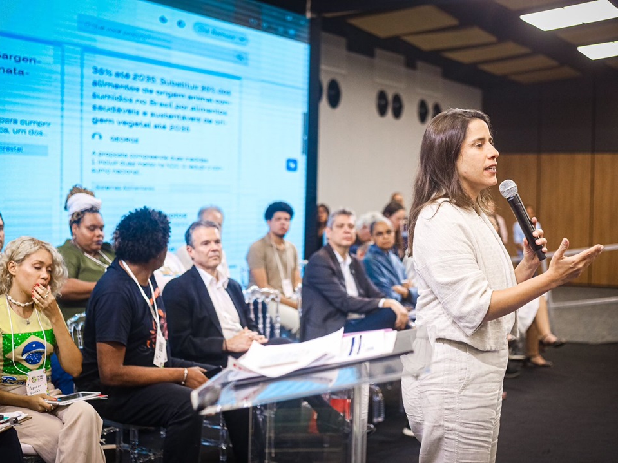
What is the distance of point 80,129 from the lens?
3833 millimetres

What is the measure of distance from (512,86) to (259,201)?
11.7ft

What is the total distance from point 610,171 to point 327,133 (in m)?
3.21

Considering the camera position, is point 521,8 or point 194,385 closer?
point 194,385

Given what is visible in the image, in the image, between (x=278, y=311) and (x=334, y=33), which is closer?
(x=278, y=311)

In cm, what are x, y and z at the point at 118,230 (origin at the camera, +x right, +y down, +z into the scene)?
(-79, -1, 275)

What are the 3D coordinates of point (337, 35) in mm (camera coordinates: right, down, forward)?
(347, -2357, 7947)

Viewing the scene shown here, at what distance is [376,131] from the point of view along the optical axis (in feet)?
29.4

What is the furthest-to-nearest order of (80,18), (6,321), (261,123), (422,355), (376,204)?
(376,204), (261,123), (80,18), (6,321), (422,355)

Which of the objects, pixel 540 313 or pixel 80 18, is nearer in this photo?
pixel 80 18

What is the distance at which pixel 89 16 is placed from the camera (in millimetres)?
3871

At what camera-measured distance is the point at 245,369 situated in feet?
4.24

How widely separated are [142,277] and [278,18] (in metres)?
3.06

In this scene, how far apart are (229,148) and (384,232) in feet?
4.23

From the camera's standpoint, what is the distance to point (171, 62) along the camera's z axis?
14.3ft

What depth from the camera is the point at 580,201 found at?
7.22 m

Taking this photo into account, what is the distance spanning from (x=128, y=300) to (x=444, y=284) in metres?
1.44

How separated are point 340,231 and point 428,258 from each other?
8.39ft

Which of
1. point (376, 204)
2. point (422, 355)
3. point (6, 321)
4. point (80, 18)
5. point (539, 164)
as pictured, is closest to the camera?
point (422, 355)

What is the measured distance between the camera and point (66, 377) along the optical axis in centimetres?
288

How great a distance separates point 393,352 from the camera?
1387 millimetres

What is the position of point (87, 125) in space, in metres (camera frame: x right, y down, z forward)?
(-1.30, -0.62, 3.87)

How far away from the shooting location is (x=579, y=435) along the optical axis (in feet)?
12.7
